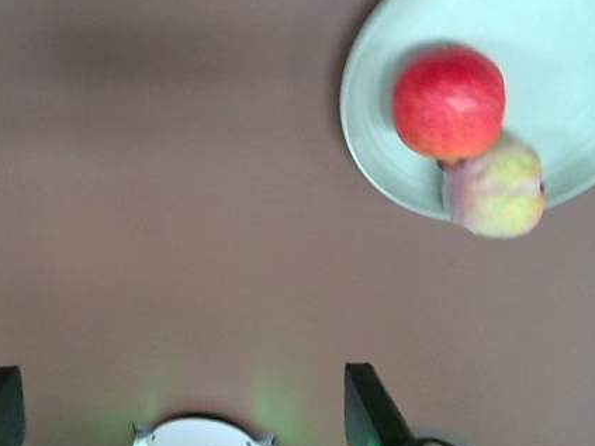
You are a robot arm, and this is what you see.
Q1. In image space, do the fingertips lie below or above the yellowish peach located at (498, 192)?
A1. The fingertips appear below the yellowish peach located at (498, 192) in the shot.

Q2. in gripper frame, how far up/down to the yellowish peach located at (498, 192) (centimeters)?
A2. It's 2.2 centimeters up in the gripper's frame.

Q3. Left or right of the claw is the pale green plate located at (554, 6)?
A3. Confirmed: right.

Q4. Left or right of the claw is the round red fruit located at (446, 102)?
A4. Confirmed: right.

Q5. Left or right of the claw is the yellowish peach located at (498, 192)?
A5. Confirmed: right.

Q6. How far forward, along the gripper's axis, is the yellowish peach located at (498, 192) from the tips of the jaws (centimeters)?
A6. Close to 22.1 centimeters.

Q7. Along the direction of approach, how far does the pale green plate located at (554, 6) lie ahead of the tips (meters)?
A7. 0.220 meters.

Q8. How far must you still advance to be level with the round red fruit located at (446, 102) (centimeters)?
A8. 20.2 centimeters from the fingertips.

